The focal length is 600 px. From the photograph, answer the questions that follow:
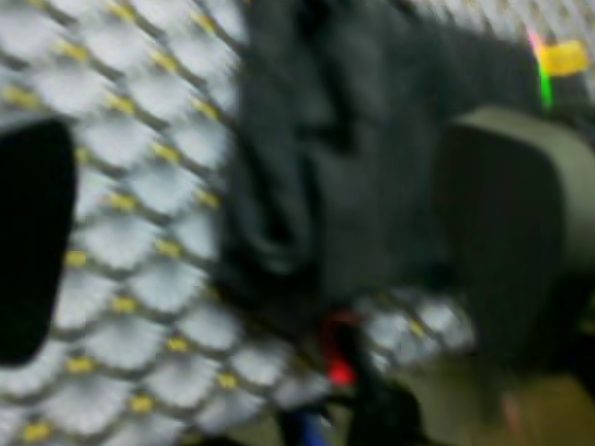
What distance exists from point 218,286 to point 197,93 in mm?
83

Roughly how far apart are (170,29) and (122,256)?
0.322 feet

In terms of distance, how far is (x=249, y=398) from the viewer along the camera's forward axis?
258 millimetres

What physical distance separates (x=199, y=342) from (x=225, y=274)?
0.03 meters

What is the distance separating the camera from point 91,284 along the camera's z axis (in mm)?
221

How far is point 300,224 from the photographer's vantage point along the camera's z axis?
0.23 meters

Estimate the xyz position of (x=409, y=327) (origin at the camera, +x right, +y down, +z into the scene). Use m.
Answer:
(0.057, 0.053, 0.312)

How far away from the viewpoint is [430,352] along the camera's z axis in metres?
0.32

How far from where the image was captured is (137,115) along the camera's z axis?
23.5 cm

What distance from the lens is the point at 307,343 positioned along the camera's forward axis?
279 millimetres

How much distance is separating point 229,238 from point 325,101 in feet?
0.23

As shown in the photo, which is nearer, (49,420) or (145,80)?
(49,420)

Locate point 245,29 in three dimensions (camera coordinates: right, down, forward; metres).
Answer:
(-0.024, -0.090, 0.270)

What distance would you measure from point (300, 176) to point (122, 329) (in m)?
0.09

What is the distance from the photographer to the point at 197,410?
24.4 cm

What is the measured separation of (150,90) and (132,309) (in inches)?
3.48

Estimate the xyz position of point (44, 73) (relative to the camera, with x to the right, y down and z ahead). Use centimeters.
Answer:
(-9.4, -5.5, 21.4)

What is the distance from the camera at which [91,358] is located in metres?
0.22

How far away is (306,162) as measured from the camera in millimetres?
230
